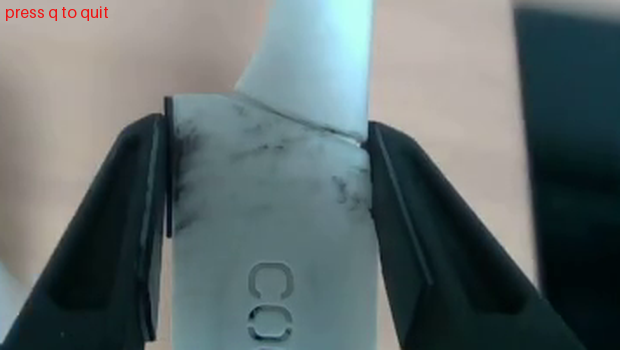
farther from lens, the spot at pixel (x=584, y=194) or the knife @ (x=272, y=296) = The spot at pixel (x=584, y=194).
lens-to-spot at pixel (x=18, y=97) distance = 16.4 in.
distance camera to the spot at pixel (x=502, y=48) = 19.9 in.
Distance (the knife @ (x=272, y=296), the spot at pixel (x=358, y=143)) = 1.8 in.
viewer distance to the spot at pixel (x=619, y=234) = 16.7 in.
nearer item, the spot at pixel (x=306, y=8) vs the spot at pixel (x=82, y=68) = The spot at pixel (x=306, y=8).
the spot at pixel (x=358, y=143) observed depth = 6.0 in.
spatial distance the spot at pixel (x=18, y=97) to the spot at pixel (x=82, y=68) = 2.2 in.
